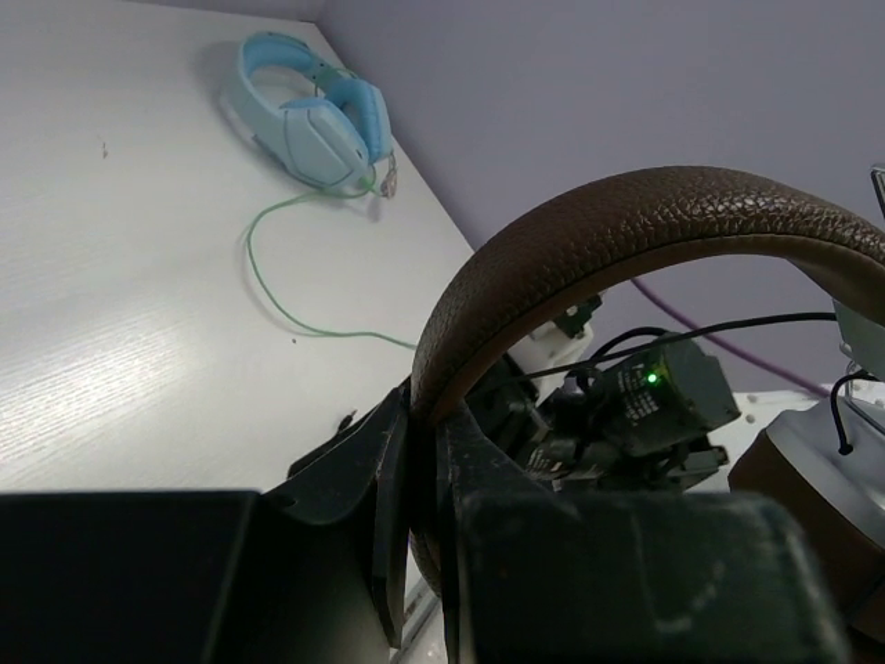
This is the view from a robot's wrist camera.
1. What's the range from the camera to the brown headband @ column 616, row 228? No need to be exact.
Close to 0.10 meters.
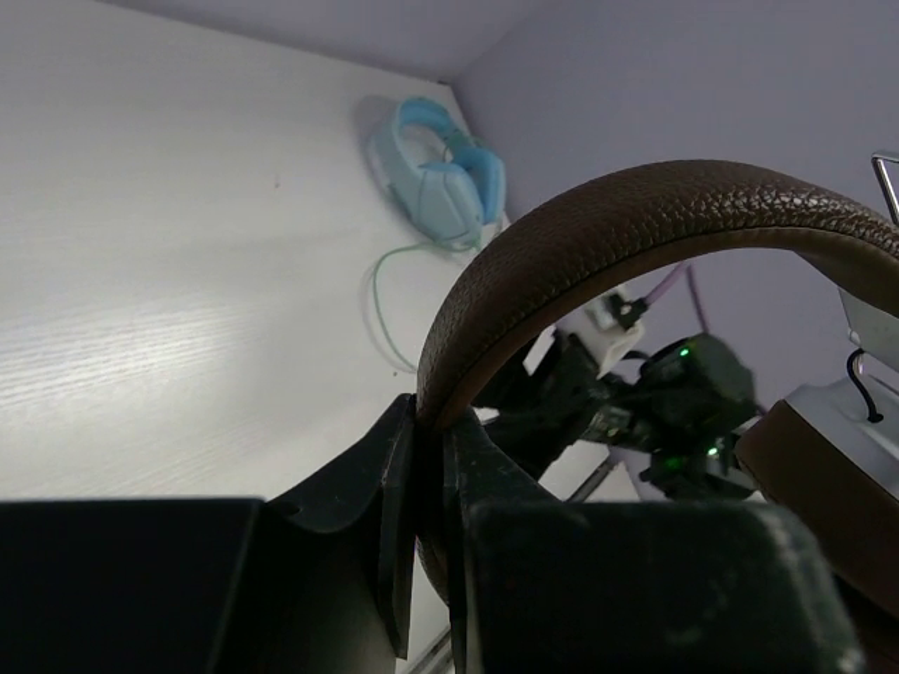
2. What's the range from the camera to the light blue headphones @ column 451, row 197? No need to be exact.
Close to 0.70 meters.
